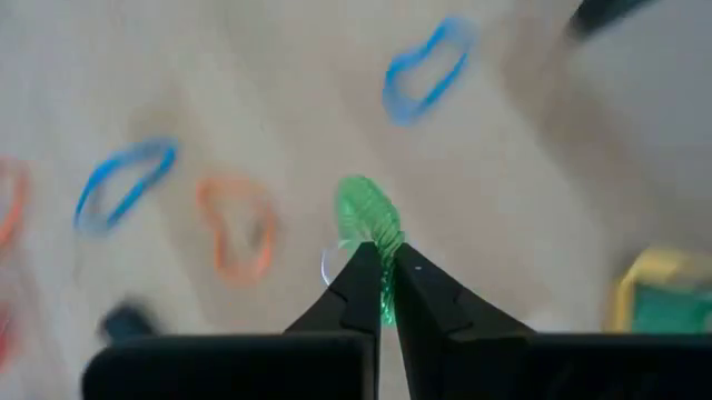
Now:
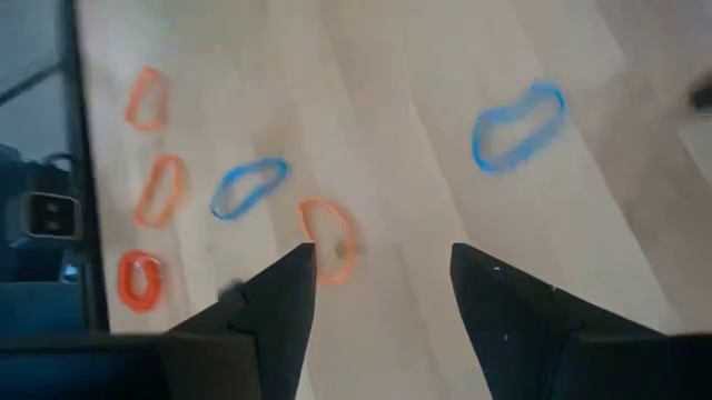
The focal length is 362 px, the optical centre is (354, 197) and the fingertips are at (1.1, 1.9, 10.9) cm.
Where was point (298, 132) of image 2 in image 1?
[184, 108]
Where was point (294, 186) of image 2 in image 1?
[187, 170]
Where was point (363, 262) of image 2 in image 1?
[284, 241]
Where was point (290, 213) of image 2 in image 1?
[186, 204]
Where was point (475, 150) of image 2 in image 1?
[389, 100]
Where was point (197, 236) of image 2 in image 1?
[58, 258]
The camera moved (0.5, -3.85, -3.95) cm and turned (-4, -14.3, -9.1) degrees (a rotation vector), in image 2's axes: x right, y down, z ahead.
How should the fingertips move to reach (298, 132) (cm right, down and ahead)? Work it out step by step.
In image 1: (184, 108)
Lens distortion: small
Corrected for the turn = (184, 108) rotated by (4, 14.3, 9.1) degrees = (299, 71)
Parallax in y = 71 - 132 = -61 px
Pixels from centre = 71 - 197 = -126 px
Depth = (focal length * move down - pixels from centre * move ahead) / parallax = (362 * (-3.85) - (-126) * (-3.95)) / (-61) = (-1393.7 - 497.7) / (-61) = -1891.4 / (-61) = 31.0 cm
Right of the camera = (x - centre x) * depth / focal length = (298 - 354) * 31.0 / 362 = -4.8 cm
Down from the camera = (y - centre y) * depth / focal length = (132 - 197) * 31.0 / 362 = -5.6 cm
From the fingertips = (right, down, depth) - fingertips = (-4.8, -5.6, 31.0) - (1.1, 1.9, 10.9) = (-5.9, -7.5, 20.1) cm
Would the fingertips close on that exact spot? no
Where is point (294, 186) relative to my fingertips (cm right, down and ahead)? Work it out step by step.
In image 1: (187, 170)
Lens distortion: small
Corrected for the turn = (187, 170) rotated by (4, 14.3, 9.1) degrees = (293, 130)
Parallax in y = 130 - 186 = -56 px
Pixels from centre = 130 - 197 = -67 px
Depth = (focal length * move down - pixels from centre * move ahead) / parallax = (362 * (-3.85) - (-67) * (-3.95)) / (-56) = (-1393.7 - 264.65) / (-56) = -1658.35 / (-56) = 29.6 cm
Right of the camera = (x - centre x) * depth / focal length = (294 - 354) * 29.6 / 362 = -4.9 cm
Down from the camera = (y - centre y) * depth / focal length = (186 - 197) * 29.6 / 362 = -0.9 cm
From the fingertips = (right, down, depth) - fingertips = (-4.9, -0.9, 29.6) - (1.1, 1.9, 10.9) = (-6.0, -2.8, 18.7) cm
Would the fingertips close on that exact spot? no
